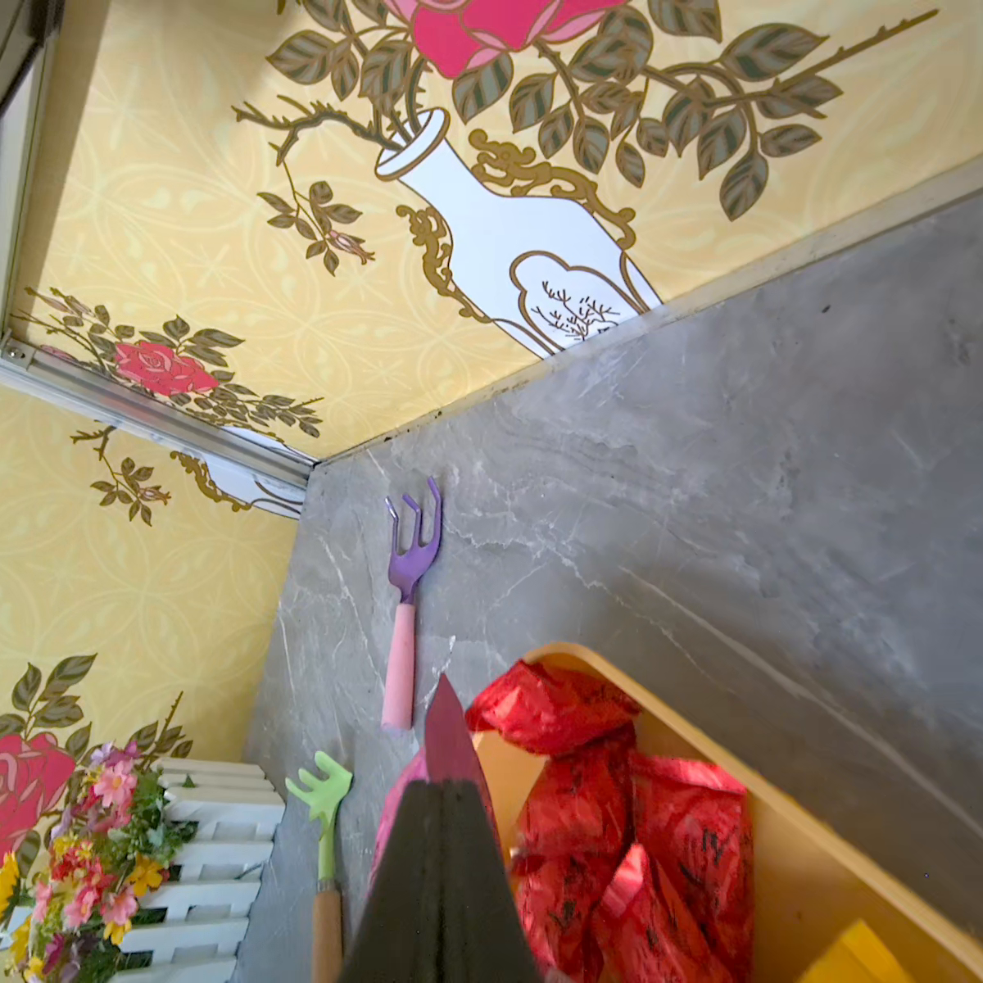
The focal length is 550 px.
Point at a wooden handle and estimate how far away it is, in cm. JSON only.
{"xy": [328, 903], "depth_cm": 6.7}
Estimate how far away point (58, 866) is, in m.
0.498
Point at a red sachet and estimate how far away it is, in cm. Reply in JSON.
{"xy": [552, 711], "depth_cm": 27.9}
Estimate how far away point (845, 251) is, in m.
0.321
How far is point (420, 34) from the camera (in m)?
0.292
